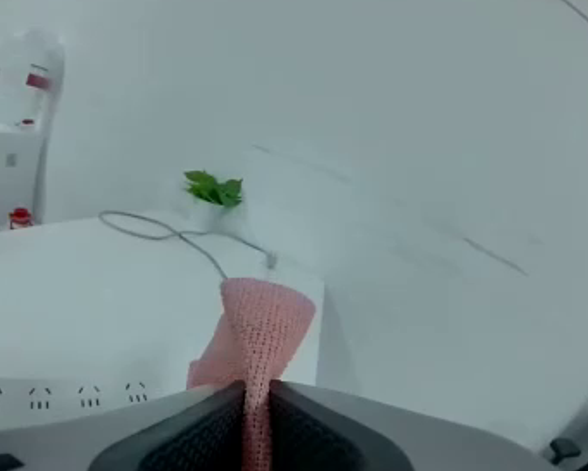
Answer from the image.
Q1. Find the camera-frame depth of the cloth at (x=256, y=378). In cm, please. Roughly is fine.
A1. 10

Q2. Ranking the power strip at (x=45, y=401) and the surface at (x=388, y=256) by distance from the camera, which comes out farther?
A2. surface at (x=388, y=256)

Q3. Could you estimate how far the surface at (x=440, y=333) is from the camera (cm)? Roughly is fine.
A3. 79

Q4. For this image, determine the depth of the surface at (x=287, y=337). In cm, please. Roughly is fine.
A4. 11

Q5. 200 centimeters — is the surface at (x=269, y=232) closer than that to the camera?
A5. yes

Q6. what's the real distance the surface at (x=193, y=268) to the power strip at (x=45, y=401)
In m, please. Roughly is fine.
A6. 0.41

